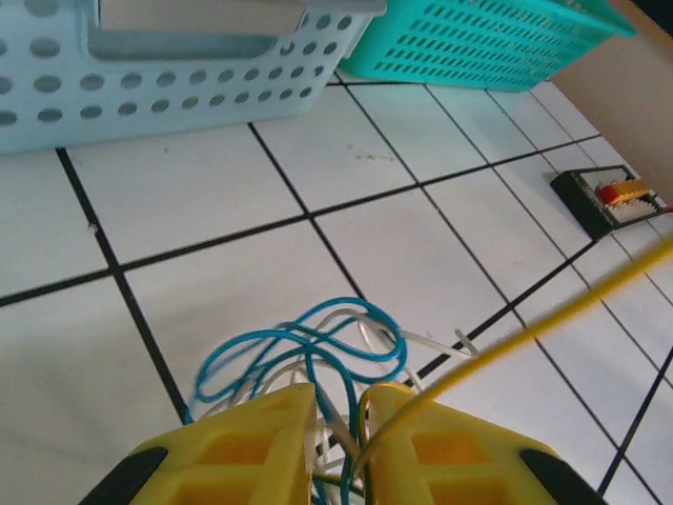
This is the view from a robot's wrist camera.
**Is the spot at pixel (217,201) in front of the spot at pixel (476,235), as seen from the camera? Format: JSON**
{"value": true}

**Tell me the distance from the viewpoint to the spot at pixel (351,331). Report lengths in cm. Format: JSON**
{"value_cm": 19.9}

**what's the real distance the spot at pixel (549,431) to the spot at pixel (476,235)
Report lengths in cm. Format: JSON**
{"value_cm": 12.8}

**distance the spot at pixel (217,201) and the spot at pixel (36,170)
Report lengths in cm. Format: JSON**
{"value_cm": 7.4}

